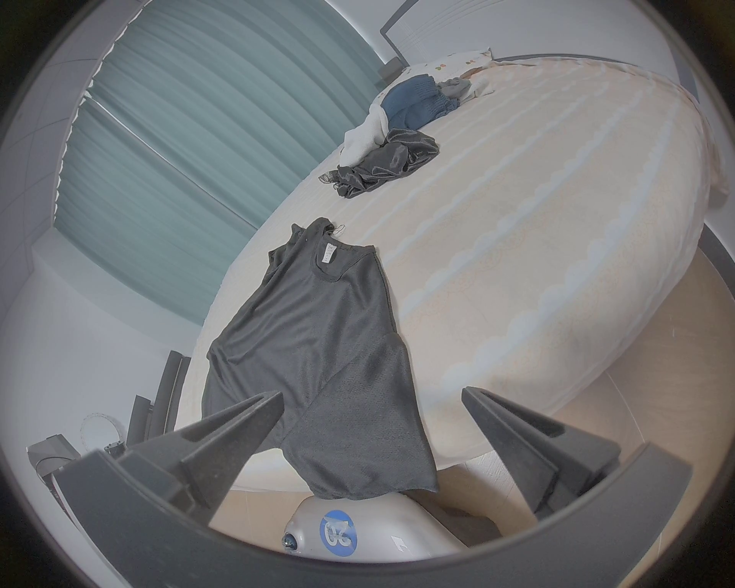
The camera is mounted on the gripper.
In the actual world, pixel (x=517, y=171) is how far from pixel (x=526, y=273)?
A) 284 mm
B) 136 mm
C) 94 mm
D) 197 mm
B) 136 mm
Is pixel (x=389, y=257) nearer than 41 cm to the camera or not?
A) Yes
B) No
A) Yes
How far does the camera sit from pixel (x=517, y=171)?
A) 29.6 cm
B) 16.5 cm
B) 16.5 cm
